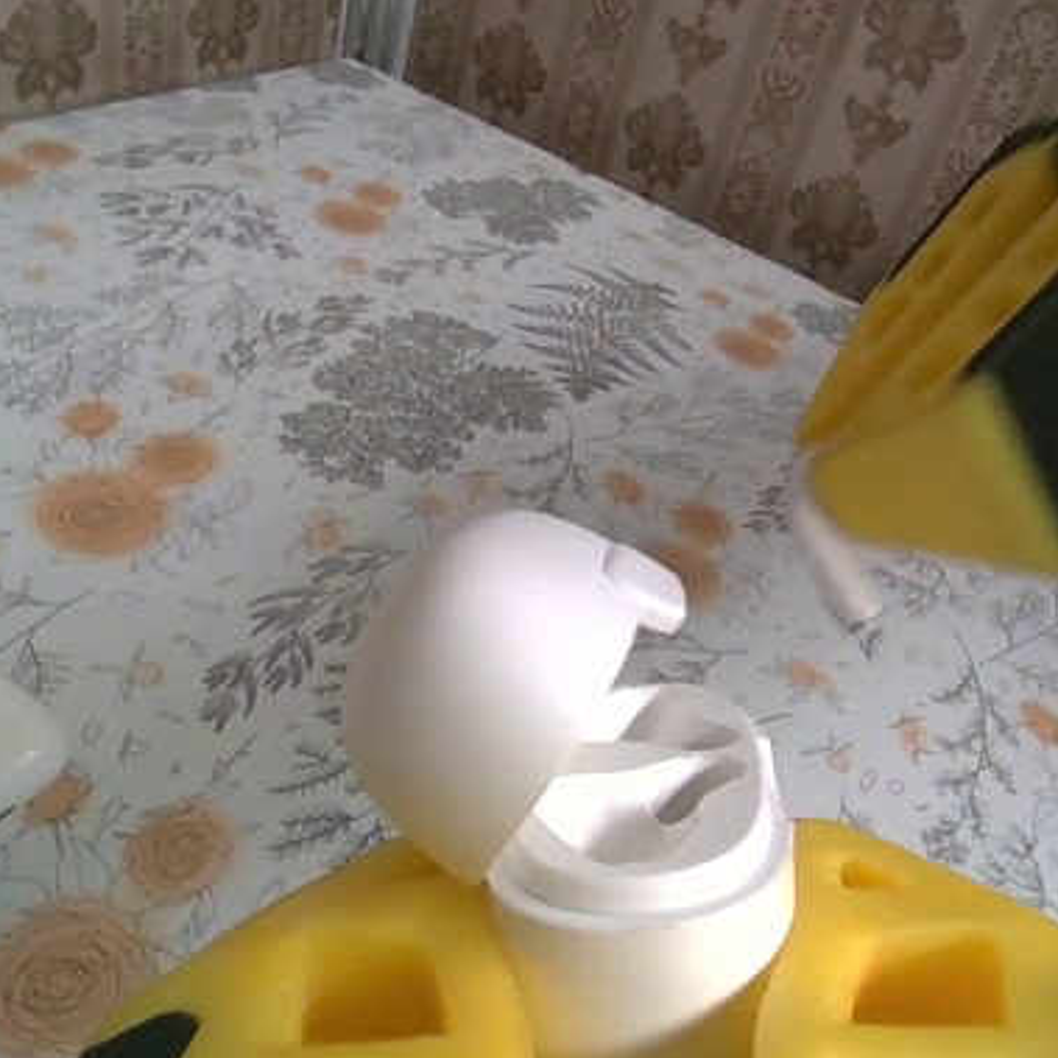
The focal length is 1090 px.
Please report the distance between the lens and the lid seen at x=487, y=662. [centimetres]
6.8 centimetres

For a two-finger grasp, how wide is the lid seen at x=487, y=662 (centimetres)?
1.6 centimetres

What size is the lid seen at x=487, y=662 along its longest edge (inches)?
0.9 inches

